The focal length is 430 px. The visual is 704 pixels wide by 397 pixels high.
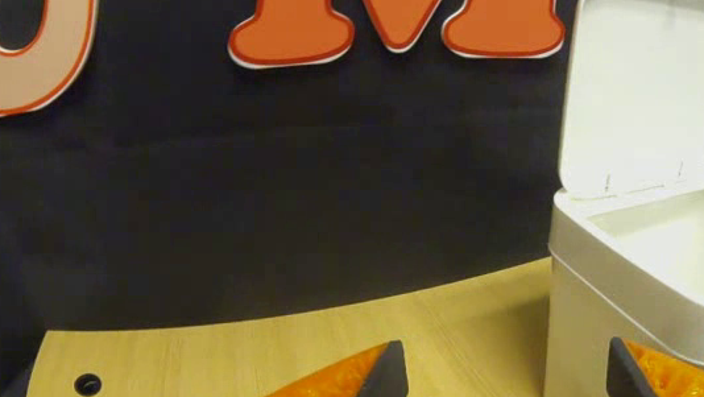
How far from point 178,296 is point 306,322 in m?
0.178

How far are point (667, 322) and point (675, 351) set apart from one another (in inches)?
0.78

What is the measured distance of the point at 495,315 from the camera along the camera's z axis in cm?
52.3

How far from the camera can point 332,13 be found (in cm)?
35.5

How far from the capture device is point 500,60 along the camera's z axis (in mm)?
403

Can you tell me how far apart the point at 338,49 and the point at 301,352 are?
40.4 centimetres

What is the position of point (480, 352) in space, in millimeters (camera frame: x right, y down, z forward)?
(143, 219, 473)

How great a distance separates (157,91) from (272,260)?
0.247m

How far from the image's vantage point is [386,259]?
52.6 cm

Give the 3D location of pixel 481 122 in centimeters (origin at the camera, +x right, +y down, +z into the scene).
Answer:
(14.0, -9.6, 43.9)

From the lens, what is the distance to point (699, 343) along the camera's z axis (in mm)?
140

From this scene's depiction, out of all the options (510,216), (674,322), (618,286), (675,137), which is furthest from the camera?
(510,216)

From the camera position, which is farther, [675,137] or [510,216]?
[510,216]

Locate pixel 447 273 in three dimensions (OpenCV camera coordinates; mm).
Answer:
(126, 118, 560)

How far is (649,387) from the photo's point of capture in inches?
3.49

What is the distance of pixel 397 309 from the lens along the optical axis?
0.563 m

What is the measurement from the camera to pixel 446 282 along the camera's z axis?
57.4 cm

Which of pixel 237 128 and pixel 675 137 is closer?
pixel 675 137

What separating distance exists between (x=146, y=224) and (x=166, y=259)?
54 millimetres

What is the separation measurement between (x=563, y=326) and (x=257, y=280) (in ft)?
1.171

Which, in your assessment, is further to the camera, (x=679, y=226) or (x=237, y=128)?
(x=237, y=128)

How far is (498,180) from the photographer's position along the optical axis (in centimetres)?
48.4

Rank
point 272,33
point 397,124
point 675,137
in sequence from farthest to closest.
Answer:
point 397,124 > point 272,33 > point 675,137
